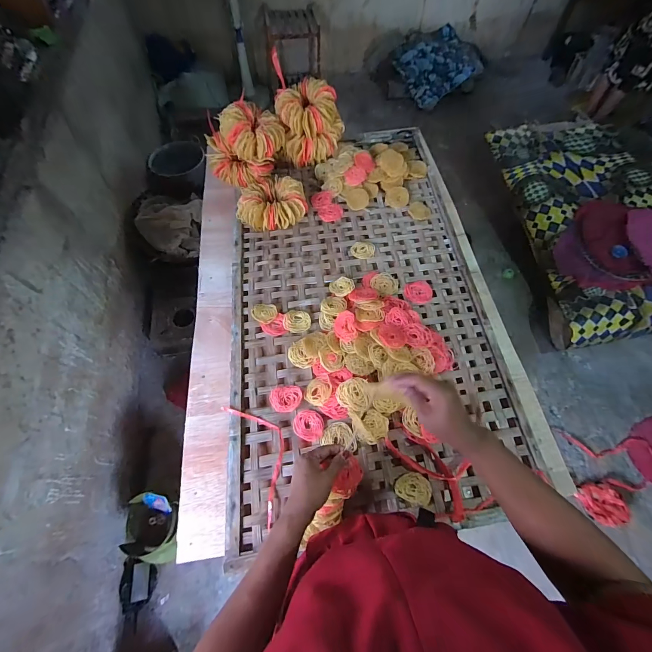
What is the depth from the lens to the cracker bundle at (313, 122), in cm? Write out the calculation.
Opposite edges: (302, 79), (324, 162)
True size across the line of sight: about 25.9 cm
Size in the image = sqrt((324 - 302)^2 + (162 - 79)^2) = 86 px
Focal length: about 330 px
Depth = focal length * true size / size in the image = 330 * 25.9 / 86 = 99.4 cm
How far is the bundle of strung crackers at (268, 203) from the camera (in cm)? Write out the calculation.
Opposite edges: (237, 204), (308, 204)
True size across the line of sight: about 20.5 cm
Size in the image = 308 - 237 = 71 px
Depth = focal length * true size / size in the image = 330 * 20.5 / 71 = 95.3 cm
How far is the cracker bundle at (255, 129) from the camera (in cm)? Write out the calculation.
Opposite edges: (219, 130), (285, 130)
True size across the line of sight: about 18.4 cm
Size in the image = 285 - 219 = 66 px
Depth = focal length * true size / size in the image = 330 * 18.4 / 66 = 92.0 cm
